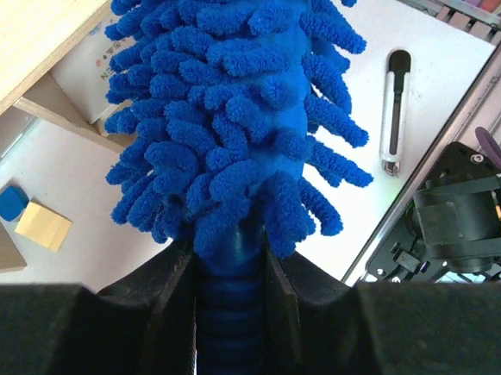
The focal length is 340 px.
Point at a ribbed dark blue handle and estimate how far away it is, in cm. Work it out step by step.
Position in the image: (230, 276)
Edge pixels: (196, 307), (263, 307)
Span in pixels = 263 - 196 = 67 px
Real span: about 2.1 cm
Distance = focal length * real span / span in pixels = 340 * 2.1 / 67 = 10.7 cm
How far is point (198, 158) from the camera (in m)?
0.106
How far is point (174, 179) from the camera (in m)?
0.104
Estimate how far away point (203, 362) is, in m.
0.107
